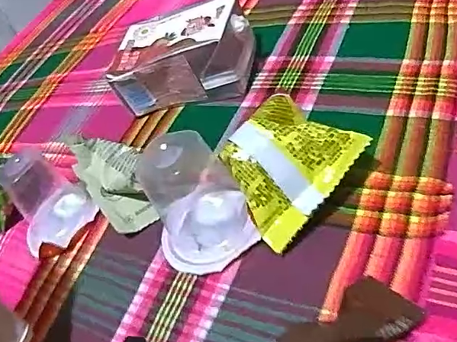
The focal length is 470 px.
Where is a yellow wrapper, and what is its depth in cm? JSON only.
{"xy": [284, 158], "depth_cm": 16.8}
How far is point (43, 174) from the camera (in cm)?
21.6
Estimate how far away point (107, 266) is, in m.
0.200
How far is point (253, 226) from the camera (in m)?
0.180
